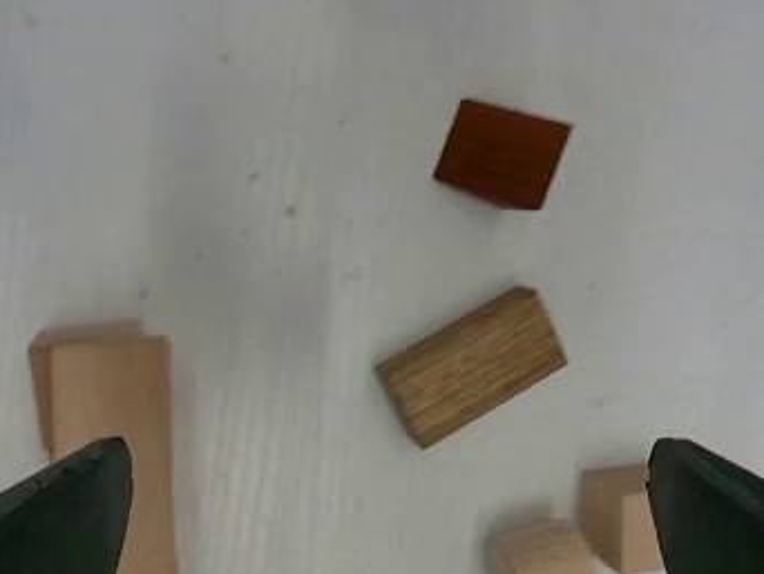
If each object's y is its pixel distance from the top edge of the image, which is nearer zero, the grained oblong block at (x=501, y=349) or the small wooden cylinder at (x=539, y=563)?
A. the grained oblong block
B. the small wooden cylinder
-> A.
Viewing this photo on a small screen that starts at the top and scrolls down, which of the dark reddish-brown block at (x=501, y=159) or the grained oblong block at (x=501, y=349) comes into view last?
A. the dark reddish-brown block
B. the grained oblong block
-> B.
If someone looks at a mirrored copy of this photo, which side, right or left, should they search for the grained oblong block at (x=501, y=349)?
A. left
B. right
-> A.
